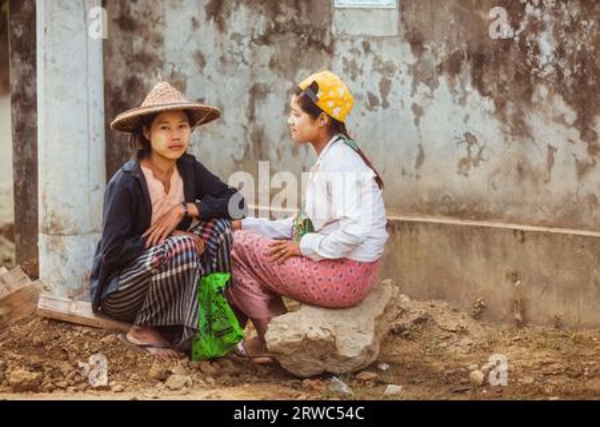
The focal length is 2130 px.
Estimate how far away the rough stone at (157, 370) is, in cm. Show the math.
Endpoints: (158, 360), (158, 380)
Actual size ≈ 10.0 cm
Apparent size = 380 − 360 = 20 px
Depth = focal length × actual size / apparent size = 2130 × 10.0 / 20 = 1065.0 cm
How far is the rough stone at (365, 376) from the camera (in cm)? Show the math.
Endpoints: (355, 375), (378, 376)
Actual size ≈ 11.7 cm
Apparent size = √((378 − 355)² + (376 − 375)²) = 23 px
Depth = focal length × actual size / apparent size = 2130 × 11.7 / 23 = 1083.5 cm
